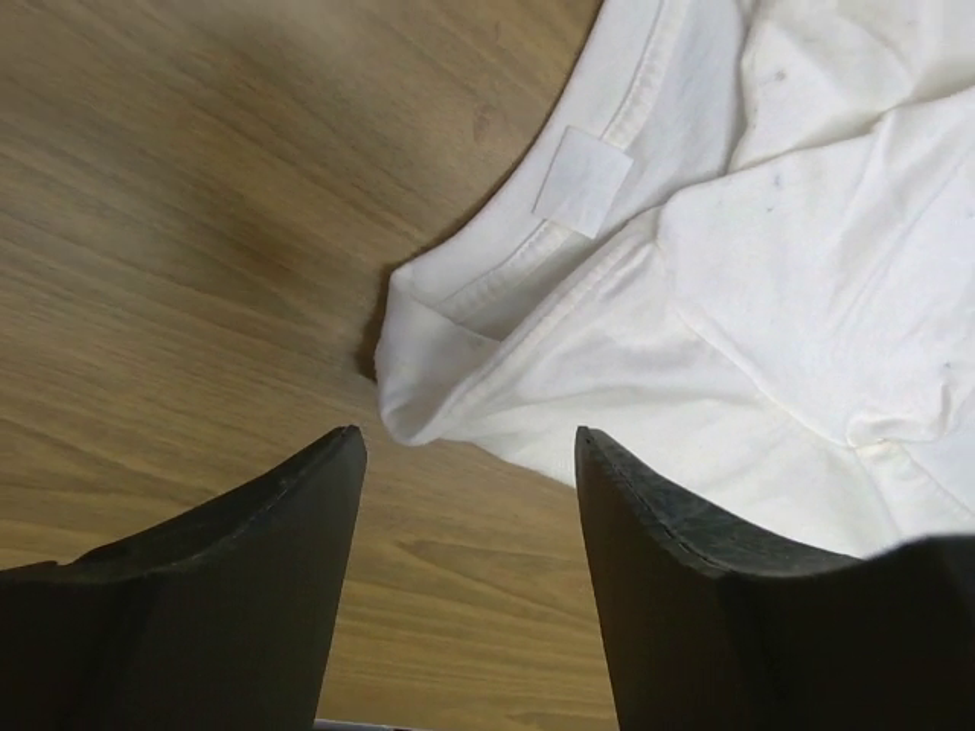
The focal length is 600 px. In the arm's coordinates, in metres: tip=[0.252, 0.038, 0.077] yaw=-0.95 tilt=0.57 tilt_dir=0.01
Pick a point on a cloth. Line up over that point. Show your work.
Cloth: at (759, 320)
Where the gripper would land: (418, 360)
Offset right in the image ≈ 0.145 m
Offset up in the image ≈ -0.007 m, ignoring height (the point only appears above the landing spot because of the viewpoint)
Image right, in the arm's axes = (cos(yaw), sin(yaw)) = (cos(-0.95), sin(-0.95)) = (0.582, -0.813)
Image up, in the arm's axes = (-sin(yaw), cos(yaw)) = (0.813, 0.582)
Move = offset right × image right + offset up × image up = 0.145 × (0.582, -0.813) + (-0.007) × (0.813, 0.582) = (0.079, -0.122) m
Target = tip + move = (0.252, 0.038) + (0.079, -0.122) = (0.331, -0.084) m
Length of the move = √(0.079² + (-0.122)²) = 0.145 m
Lined up to begin with (within 0.02 m)? 0.145 ≥ 0.02, so no
